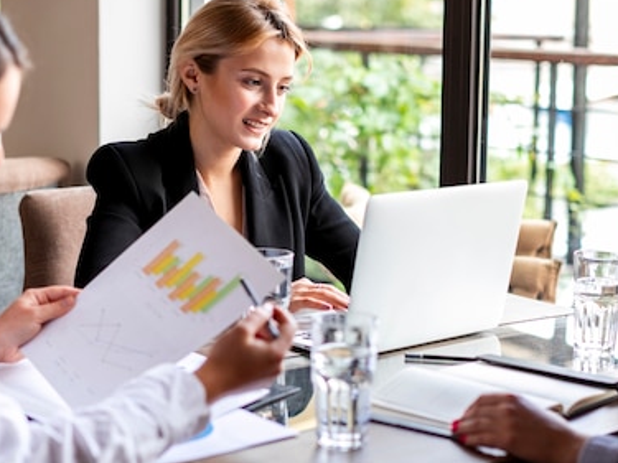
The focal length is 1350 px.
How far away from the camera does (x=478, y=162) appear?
2775mm

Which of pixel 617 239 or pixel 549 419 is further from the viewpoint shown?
pixel 617 239

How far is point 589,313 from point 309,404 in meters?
0.50

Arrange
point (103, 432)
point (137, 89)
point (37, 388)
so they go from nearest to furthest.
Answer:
point (103, 432) → point (37, 388) → point (137, 89)

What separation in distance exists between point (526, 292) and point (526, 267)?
51 mm

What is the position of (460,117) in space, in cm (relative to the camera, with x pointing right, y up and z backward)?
(31, 23, -275)

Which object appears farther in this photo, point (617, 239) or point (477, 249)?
point (617, 239)

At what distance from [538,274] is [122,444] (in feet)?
5.11

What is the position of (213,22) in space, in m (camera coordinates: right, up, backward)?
(-0.17, 0.38, -2.47)

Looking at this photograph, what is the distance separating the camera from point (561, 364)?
6.25 ft

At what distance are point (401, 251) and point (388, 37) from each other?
1715 mm

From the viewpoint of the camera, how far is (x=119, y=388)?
1.54 m

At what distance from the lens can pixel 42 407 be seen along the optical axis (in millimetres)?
1607

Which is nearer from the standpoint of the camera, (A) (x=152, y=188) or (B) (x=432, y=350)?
(B) (x=432, y=350)

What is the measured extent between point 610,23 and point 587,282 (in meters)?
0.83

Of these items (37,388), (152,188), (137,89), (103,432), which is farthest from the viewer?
(137,89)

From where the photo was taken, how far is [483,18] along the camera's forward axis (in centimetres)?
273

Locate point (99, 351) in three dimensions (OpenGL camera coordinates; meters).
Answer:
(-0.25, -0.15, -1.62)

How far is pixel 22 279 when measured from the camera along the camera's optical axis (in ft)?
11.2

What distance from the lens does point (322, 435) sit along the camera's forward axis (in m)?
1.50

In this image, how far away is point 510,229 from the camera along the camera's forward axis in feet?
6.59

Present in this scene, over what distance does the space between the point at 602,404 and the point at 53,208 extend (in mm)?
1389

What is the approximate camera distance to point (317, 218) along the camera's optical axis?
265 centimetres
